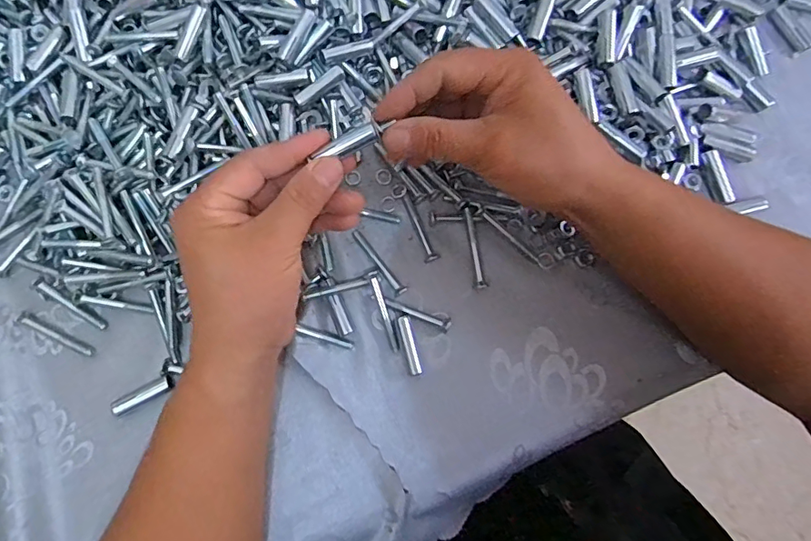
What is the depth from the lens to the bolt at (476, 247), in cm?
35.6
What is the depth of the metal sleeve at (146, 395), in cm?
33.6
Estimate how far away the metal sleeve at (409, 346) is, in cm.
34.2
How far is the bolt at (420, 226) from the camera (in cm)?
36.3
